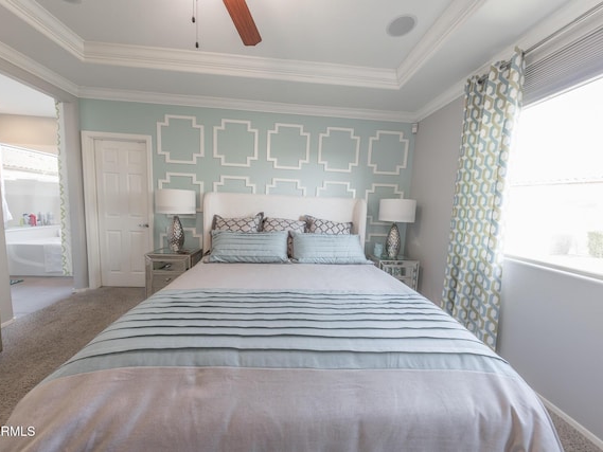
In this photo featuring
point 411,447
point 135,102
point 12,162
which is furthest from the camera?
point 12,162

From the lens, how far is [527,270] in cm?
174

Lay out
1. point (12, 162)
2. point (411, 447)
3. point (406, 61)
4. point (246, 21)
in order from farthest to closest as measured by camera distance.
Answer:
point (12, 162) → point (406, 61) → point (246, 21) → point (411, 447)

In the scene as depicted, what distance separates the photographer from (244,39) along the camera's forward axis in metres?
1.47

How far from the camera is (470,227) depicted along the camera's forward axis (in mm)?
2050

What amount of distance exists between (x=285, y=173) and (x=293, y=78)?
1.04 m

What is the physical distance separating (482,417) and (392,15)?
234 cm

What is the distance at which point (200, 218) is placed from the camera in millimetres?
3049

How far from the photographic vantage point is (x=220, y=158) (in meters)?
2.97

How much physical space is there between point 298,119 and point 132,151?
206cm

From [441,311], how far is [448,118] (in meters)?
2.12

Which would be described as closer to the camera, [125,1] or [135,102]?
[125,1]

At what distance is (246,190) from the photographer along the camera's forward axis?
3048mm

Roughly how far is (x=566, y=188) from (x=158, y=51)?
337 centimetres

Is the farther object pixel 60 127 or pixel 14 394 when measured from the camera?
pixel 60 127

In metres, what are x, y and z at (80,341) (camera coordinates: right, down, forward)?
(-1.85, 0.96, 2.02)

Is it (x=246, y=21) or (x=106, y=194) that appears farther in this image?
(x=106, y=194)

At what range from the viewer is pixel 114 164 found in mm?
2968

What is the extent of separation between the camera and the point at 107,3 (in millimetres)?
1717

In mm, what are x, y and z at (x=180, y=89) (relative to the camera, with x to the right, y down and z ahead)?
(-1317, -1488, 2649)

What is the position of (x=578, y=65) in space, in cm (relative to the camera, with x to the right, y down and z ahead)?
(162, -95, 147)

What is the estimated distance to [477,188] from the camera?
200 centimetres

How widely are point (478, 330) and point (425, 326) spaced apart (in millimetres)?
1172
